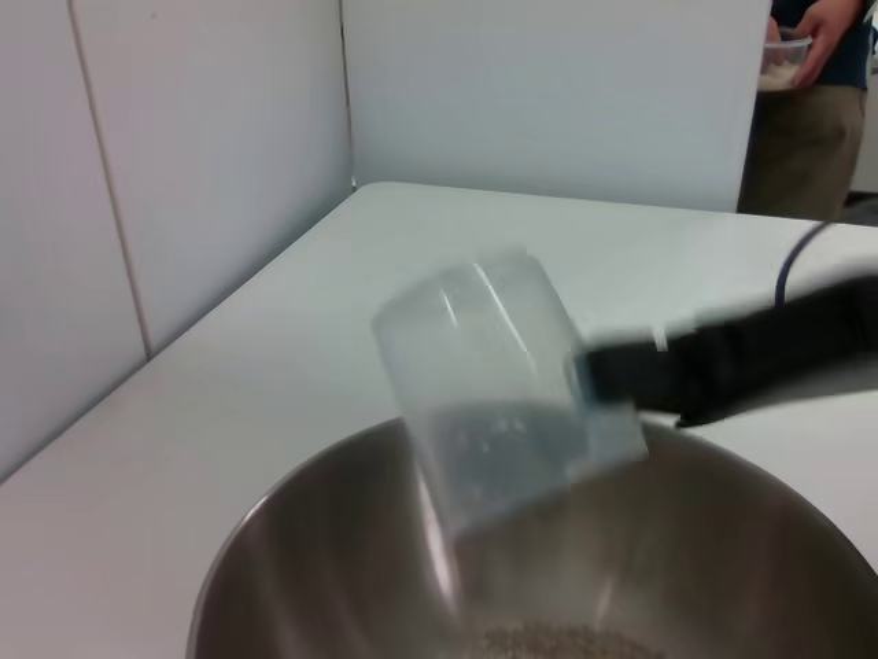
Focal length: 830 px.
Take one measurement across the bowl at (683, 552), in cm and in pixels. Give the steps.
True size: about 20.7 cm
Edges: (228, 540), (847, 540)
Size in the image = 847 - 228 = 619 px
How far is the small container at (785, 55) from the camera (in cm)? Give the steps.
True size: about 7.2 cm
Edges: (768, 90), (794, 31)
Size in the image = sqrt((794 - 768)^2 + (90 - 31)^2) = 64 px
Distance from the camera = focal length * true size / size in the image = 830 * 7.2 / 64 = 93.4 cm
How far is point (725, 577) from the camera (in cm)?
32.3
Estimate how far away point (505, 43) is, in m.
0.76
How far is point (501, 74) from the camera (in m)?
0.78
